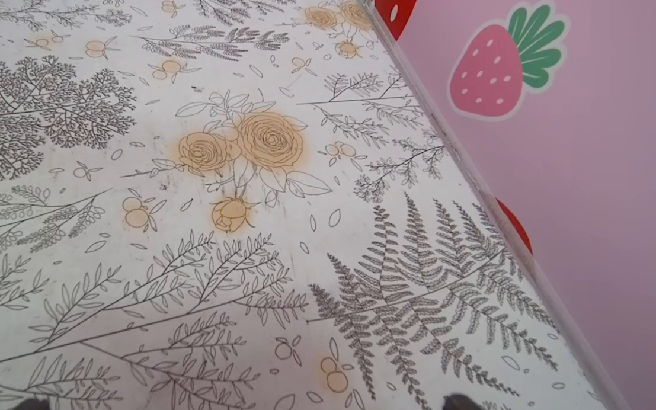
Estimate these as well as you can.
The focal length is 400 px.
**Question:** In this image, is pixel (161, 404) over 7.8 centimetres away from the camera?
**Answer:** Yes

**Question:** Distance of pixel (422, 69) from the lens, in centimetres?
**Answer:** 39.4 centimetres

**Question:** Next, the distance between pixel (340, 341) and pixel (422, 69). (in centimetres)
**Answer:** 28.5 centimetres

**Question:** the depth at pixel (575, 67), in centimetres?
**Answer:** 28.8 centimetres

